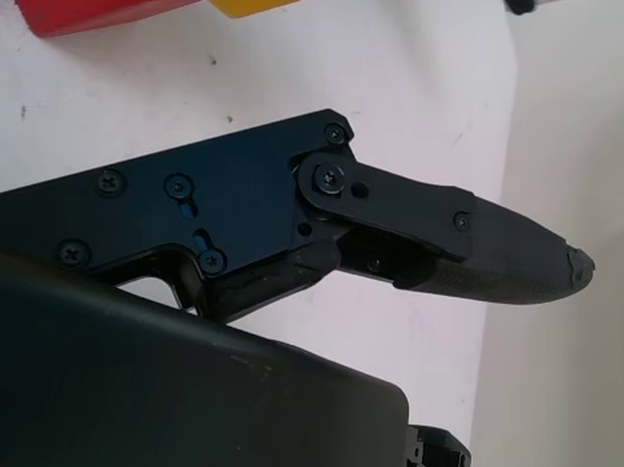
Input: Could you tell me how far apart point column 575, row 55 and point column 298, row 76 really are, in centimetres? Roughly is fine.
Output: About 108 centimetres.
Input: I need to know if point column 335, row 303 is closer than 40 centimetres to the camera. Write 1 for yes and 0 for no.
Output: 1
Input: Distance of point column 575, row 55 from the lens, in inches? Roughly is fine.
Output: About 45 inches.
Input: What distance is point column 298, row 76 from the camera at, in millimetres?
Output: About 299 millimetres.
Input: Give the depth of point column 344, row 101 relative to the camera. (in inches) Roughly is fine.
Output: About 14 inches.
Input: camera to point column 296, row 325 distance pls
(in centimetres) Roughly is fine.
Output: About 29 centimetres.
